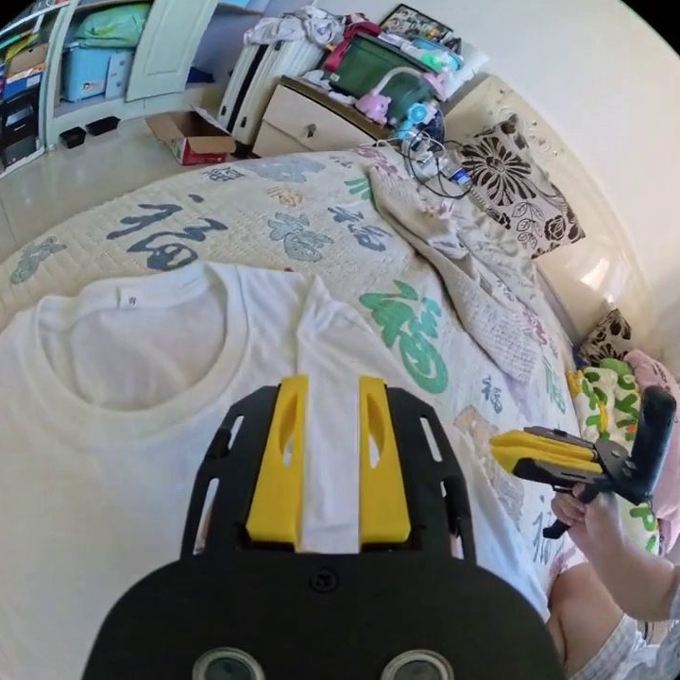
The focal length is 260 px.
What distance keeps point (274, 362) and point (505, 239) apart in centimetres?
105.3

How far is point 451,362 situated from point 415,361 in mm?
93

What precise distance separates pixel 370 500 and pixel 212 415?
0.530ft

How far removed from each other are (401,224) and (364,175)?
7.48 inches

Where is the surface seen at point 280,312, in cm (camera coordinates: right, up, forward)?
(-6.1, 2.9, 26.8)

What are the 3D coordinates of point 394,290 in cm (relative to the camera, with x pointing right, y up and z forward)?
(8.1, 7.5, 38.9)

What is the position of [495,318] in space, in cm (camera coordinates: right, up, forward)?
(29.5, 4.6, 45.6)

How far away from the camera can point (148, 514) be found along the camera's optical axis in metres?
0.123

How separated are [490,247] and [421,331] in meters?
0.660

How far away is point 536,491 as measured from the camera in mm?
365

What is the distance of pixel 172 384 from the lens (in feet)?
0.589

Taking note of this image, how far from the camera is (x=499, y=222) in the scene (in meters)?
0.990

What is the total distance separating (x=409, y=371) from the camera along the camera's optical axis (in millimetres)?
321

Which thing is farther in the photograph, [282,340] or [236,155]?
[236,155]

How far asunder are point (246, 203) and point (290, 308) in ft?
0.608

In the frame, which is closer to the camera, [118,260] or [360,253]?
[118,260]

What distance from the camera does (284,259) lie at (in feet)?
1.028

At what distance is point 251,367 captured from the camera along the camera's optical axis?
0.222m

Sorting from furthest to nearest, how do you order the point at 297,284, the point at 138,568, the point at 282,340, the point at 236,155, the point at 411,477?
the point at 236,155 → the point at 297,284 → the point at 282,340 → the point at 138,568 → the point at 411,477

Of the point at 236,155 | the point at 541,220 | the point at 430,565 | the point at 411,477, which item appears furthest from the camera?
the point at 236,155

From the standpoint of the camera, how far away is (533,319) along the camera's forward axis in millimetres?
819

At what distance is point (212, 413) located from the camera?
0.608 ft

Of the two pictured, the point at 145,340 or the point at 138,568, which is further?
the point at 145,340
